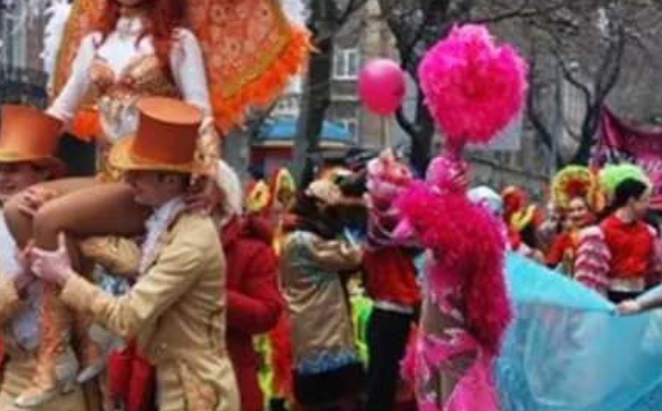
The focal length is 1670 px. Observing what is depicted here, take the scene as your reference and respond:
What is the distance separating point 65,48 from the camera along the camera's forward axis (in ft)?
20.0

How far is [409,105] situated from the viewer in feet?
109

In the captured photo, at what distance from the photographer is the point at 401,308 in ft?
32.3

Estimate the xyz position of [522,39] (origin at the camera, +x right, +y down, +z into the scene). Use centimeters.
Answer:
(393, -342, 3429)

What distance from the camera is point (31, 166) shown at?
575 centimetres

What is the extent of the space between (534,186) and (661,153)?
157 feet

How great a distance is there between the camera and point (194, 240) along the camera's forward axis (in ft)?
17.7

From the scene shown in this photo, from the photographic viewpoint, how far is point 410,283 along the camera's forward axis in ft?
32.4

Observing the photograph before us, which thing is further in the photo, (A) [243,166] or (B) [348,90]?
(B) [348,90]

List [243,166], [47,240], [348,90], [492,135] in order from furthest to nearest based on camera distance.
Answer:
[348,90] → [243,166] → [492,135] → [47,240]

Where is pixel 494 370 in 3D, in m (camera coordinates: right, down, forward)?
(0.84, 0.85, 8.65)

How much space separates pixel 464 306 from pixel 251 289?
108 centimetres

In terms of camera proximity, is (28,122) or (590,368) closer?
(28,122)

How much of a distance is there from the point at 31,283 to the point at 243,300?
7.29 ft

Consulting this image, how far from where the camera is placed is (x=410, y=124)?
3017cm

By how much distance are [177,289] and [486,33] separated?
105 inches

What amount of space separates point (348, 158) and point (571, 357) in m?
2.58

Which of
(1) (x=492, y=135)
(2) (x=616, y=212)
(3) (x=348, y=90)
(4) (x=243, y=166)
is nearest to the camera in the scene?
(1) (x=492, y=135)

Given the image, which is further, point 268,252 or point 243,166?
point 243,166

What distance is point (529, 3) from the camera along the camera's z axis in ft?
73.2

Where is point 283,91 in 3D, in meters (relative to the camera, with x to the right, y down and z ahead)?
(-0.18, -0.43, 6.38)

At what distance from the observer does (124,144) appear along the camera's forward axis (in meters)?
5.45

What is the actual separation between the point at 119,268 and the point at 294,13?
1.20 m
